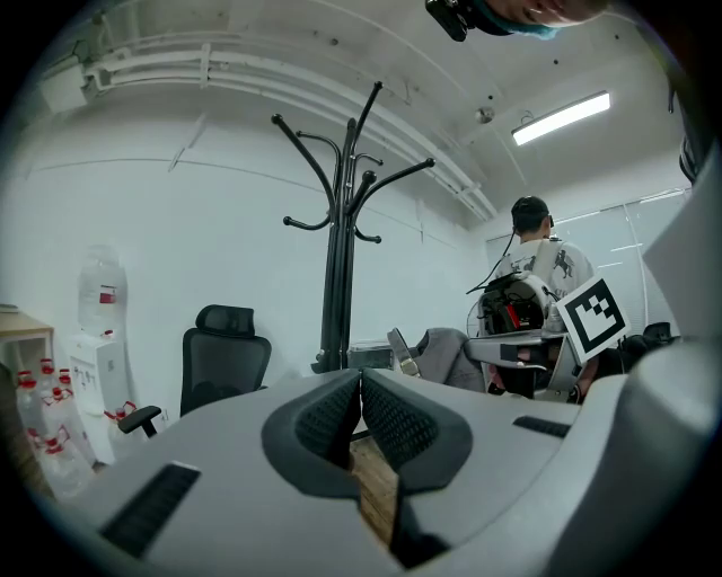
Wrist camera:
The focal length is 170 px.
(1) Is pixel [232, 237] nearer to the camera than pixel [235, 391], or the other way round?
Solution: pixel [235, 391]
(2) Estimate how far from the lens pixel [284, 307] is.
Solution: roughly 116.5 centimetres
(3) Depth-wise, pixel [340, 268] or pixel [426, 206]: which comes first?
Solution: pixel [340, 268]
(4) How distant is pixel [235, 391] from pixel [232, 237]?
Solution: roughly 100.0 centimetres
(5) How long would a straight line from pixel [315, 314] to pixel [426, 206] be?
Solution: roughly 223.7 centimetres
